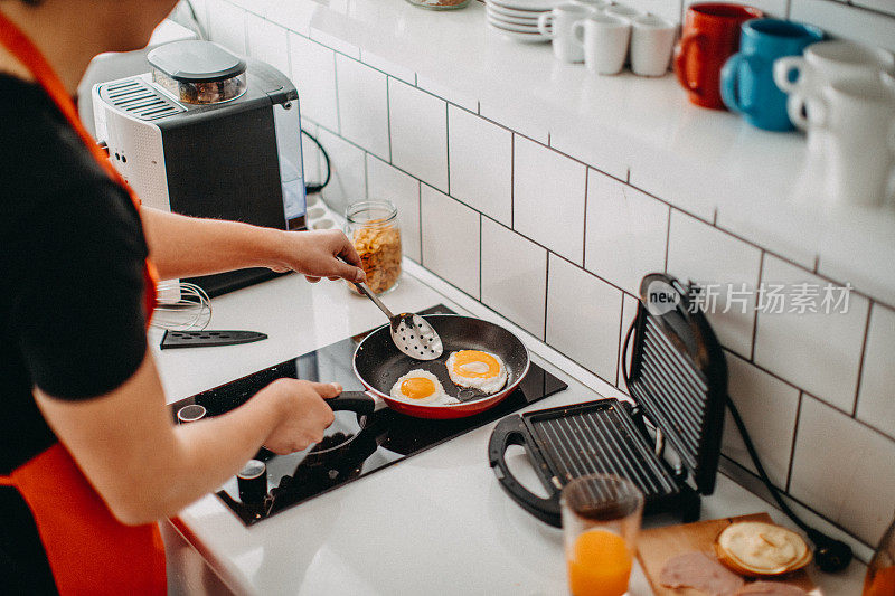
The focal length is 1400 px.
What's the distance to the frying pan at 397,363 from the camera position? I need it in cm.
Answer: Roughly 185.1 cm.
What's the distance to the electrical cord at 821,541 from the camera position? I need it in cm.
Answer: Roughly 149.7 cm.
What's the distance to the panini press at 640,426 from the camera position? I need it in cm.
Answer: Roughly 165.6 cm.
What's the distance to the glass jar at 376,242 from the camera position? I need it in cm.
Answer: Roughly 198.7 cm.
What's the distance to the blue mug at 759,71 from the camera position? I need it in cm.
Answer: Roughly 123.3 cm.
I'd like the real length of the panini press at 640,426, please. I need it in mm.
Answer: Roughly 287 mm.
